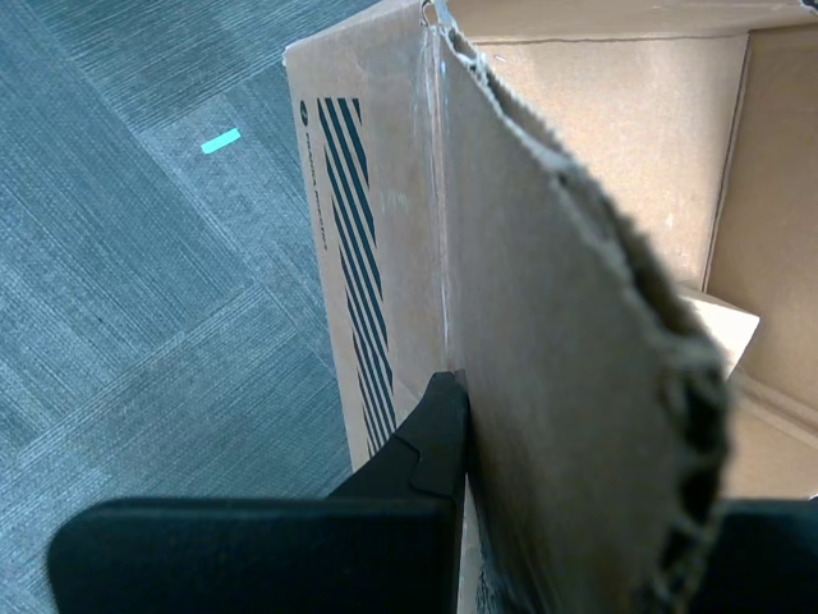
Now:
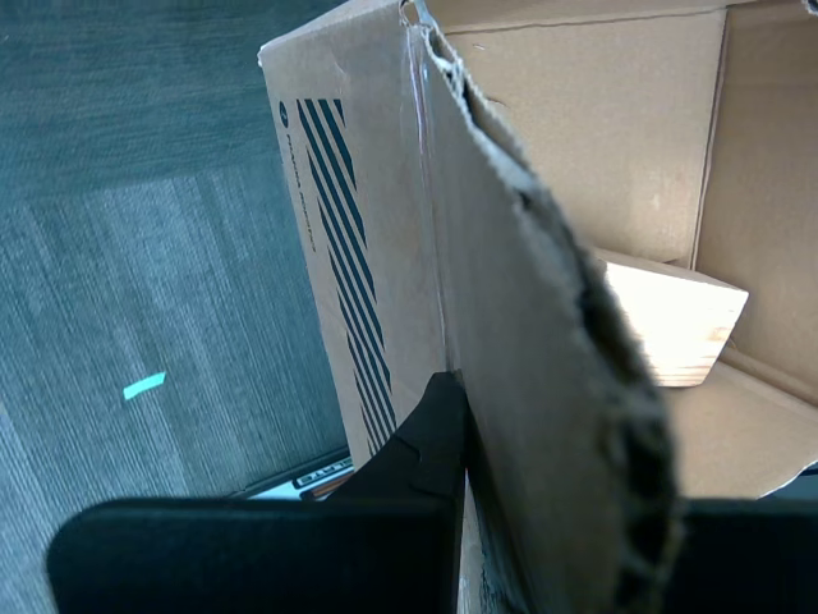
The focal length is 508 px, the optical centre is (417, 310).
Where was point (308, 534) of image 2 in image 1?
on the gripper
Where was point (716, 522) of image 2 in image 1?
on the gripper
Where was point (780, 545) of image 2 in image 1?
on the gripper
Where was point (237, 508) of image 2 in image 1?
on the gripper
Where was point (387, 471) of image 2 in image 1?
on the gripper
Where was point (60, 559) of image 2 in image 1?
on the gripper
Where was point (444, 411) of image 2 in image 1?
on the gripper
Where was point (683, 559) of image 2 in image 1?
on the gripper
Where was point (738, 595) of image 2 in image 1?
on the gripper
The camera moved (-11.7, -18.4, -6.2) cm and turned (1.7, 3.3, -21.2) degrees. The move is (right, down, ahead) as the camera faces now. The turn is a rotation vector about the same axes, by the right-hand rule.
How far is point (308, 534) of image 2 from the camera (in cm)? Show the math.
Match in image 1: it moves with the camera, so can't triangulate
Estimated depth: about 3.5 cm
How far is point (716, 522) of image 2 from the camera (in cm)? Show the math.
Match in image 1: it moves with the camera, so can't triangulate
Estimated depth: about 3.5 cm
